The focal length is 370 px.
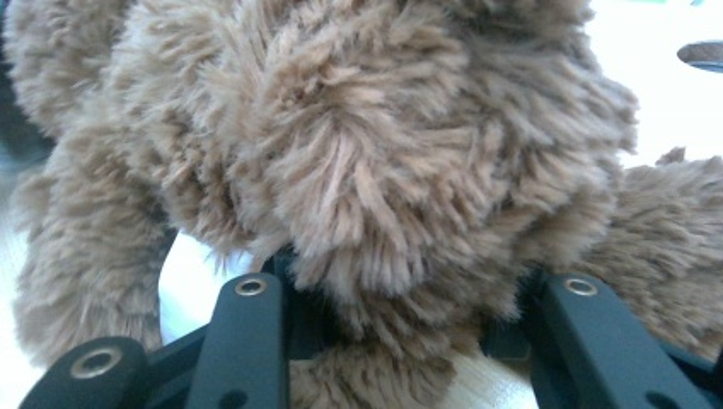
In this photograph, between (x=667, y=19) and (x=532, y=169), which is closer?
(x=532, y=169)

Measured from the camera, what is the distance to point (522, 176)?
65mm

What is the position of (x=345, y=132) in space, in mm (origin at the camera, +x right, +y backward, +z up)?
(-3, -65, 13)

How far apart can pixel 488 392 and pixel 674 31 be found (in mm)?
327

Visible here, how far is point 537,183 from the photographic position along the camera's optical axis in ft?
0.212

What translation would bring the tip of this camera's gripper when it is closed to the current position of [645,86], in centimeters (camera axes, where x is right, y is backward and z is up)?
(17.3, -12.3, 8.2)

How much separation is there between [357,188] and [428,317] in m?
0.029

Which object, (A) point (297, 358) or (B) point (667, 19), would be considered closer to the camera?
(A) point (297, 358)

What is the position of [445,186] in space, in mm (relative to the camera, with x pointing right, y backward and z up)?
(14, -63, 3)

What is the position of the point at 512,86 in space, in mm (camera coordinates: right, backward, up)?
(27, -65, 21)

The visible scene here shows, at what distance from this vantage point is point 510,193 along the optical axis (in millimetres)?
65

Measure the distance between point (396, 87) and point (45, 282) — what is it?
0.098 meters

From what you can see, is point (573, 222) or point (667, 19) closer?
point (573, 222)

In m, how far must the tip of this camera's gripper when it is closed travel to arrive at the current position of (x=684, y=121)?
0.202

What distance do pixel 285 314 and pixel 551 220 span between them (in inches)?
2.02

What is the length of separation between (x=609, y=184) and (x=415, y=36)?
0.045 m

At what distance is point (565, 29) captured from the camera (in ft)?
0.214

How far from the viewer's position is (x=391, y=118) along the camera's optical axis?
0.211ft

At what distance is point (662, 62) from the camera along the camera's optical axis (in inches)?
9.93

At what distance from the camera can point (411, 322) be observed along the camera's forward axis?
7.4 cm

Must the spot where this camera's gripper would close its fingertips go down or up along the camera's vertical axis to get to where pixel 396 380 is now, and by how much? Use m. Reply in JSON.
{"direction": "down", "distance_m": 0.030}

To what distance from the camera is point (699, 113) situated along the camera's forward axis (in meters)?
0.209

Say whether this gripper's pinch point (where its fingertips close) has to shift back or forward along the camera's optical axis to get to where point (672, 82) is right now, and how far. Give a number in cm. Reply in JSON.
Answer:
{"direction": "forward", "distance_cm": 12.1}

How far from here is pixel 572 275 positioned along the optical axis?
72 millimetres

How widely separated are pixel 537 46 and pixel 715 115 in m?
0.220
